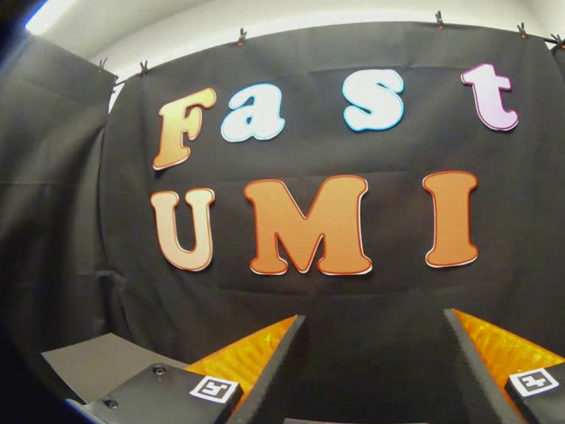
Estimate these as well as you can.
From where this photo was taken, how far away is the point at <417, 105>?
0.707m
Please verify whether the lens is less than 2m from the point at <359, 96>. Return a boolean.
true
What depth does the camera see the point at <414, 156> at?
0.701m
